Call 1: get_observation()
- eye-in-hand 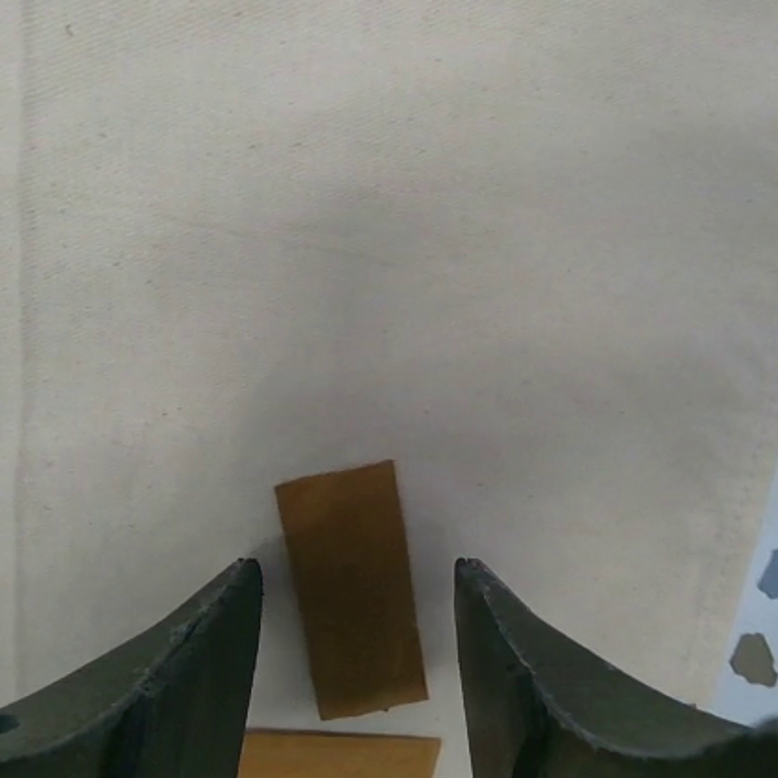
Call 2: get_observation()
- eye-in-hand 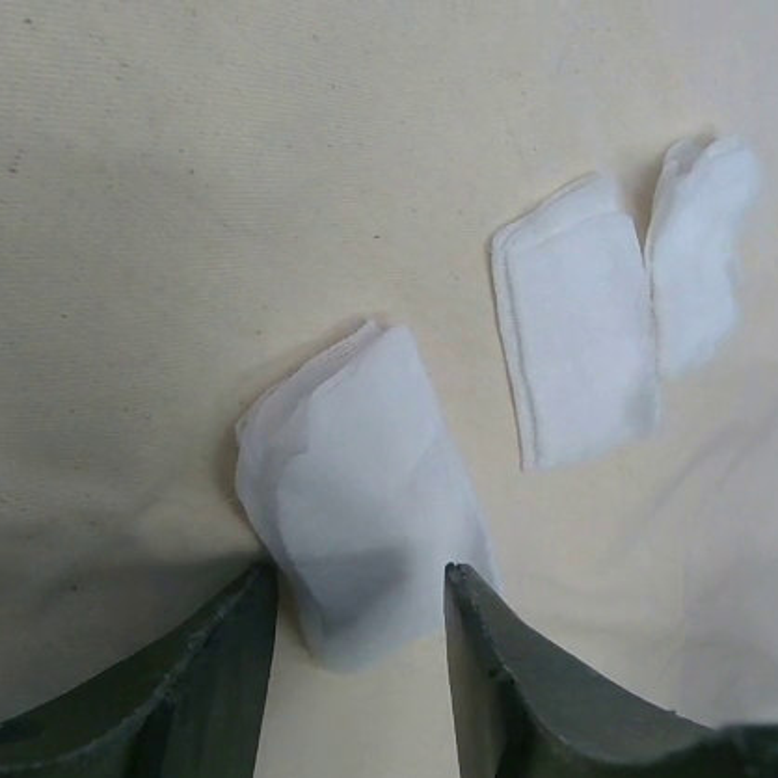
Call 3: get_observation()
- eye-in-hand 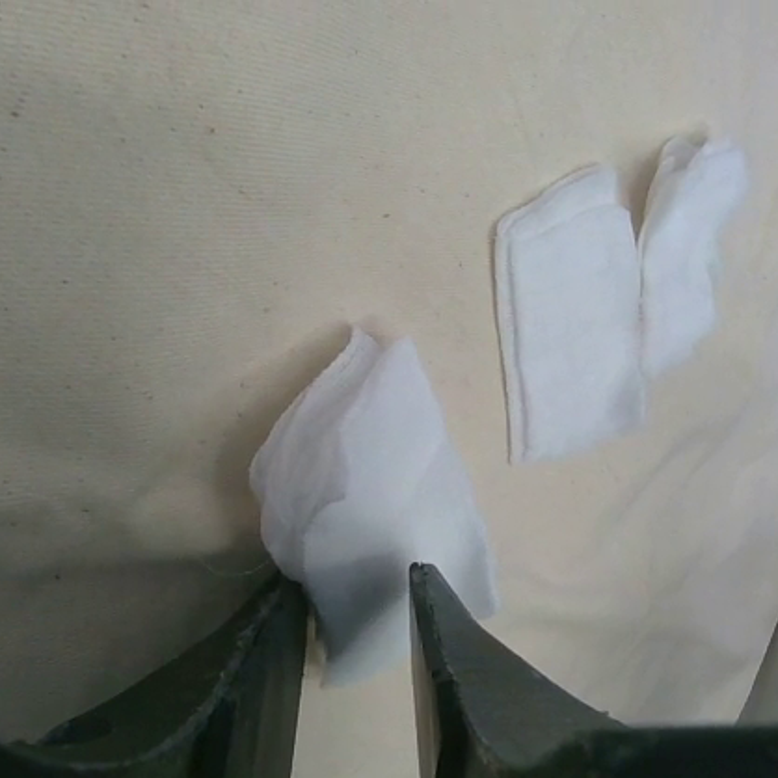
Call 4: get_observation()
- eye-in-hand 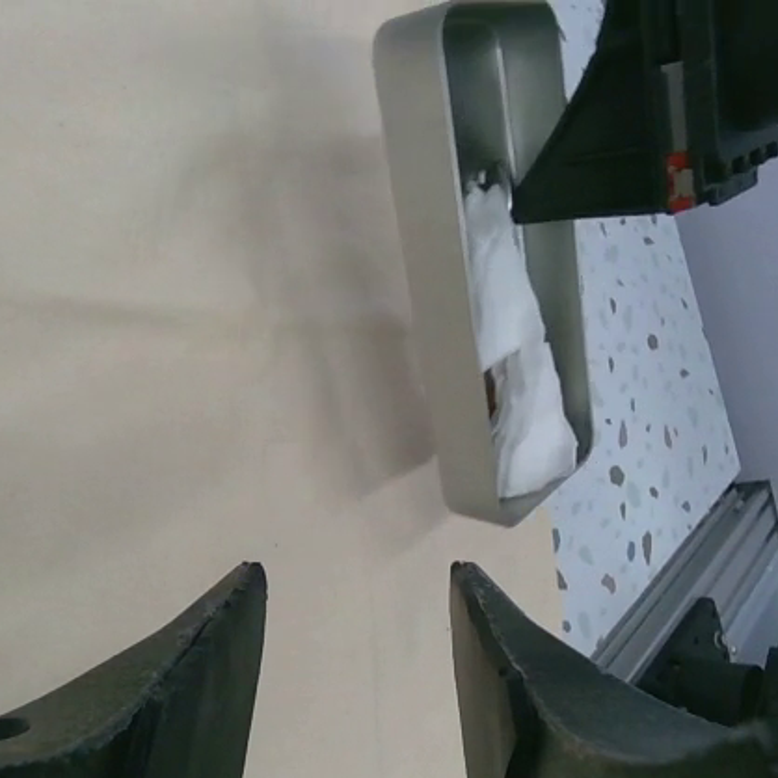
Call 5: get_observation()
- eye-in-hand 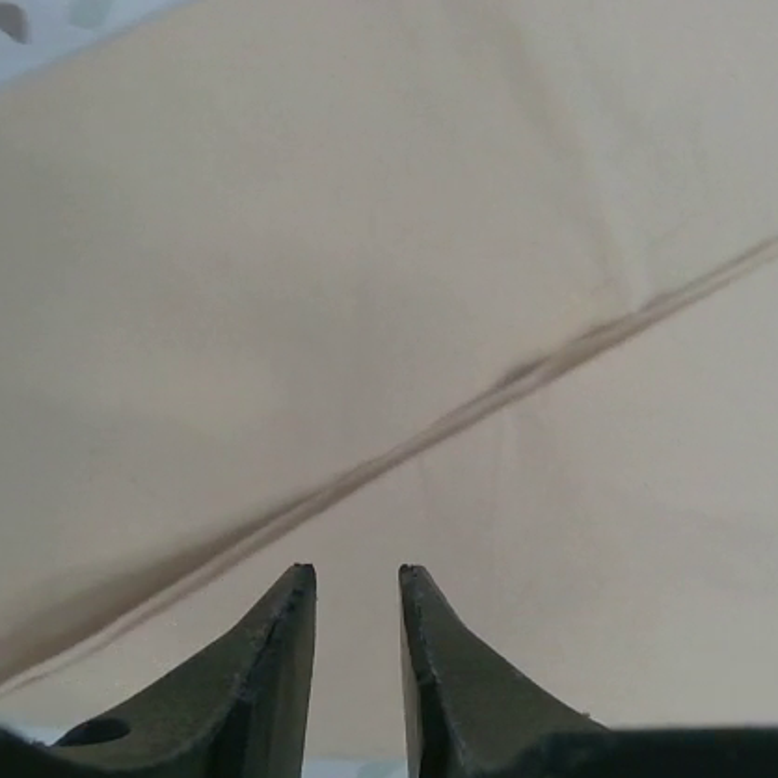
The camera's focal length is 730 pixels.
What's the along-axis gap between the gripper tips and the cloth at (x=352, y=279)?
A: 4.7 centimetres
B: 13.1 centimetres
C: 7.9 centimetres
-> B
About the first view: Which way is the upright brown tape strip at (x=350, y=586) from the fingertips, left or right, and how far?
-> Left: 0.2 centimetres.
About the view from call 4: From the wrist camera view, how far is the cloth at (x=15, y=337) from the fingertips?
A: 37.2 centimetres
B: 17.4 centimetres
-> B
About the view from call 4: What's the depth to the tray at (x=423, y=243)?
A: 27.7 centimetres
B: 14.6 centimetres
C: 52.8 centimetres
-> A
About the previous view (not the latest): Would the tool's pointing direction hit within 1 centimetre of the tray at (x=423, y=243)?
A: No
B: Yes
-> A
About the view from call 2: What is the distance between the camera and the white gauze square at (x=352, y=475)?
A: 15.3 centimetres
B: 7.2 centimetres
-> A
